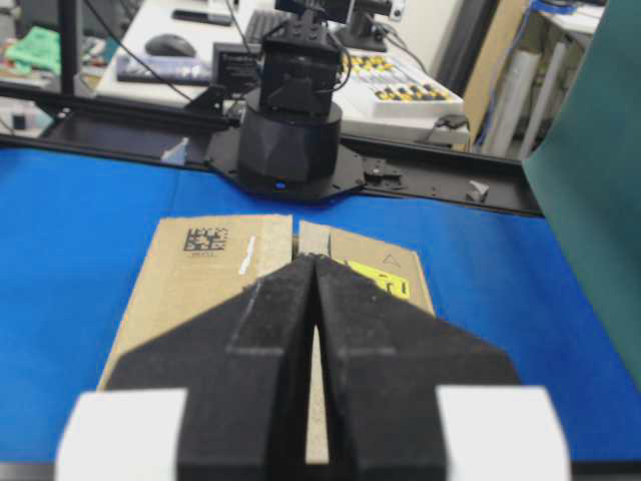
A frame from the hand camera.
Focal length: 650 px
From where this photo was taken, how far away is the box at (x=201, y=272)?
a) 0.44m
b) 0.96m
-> a)
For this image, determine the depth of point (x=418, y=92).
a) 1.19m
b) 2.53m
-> a)
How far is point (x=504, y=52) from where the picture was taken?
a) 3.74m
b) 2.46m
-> b)
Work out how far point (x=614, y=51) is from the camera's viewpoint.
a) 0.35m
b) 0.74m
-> b)
